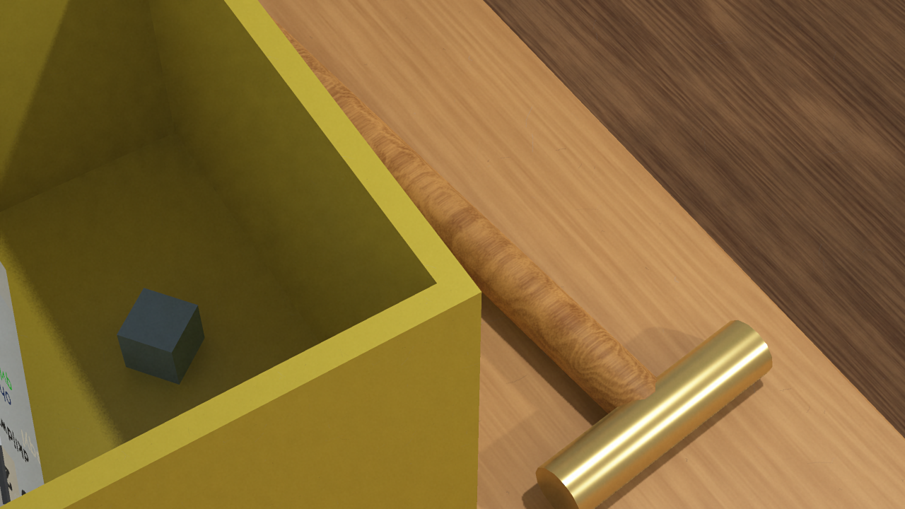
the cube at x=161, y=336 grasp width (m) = 0.035
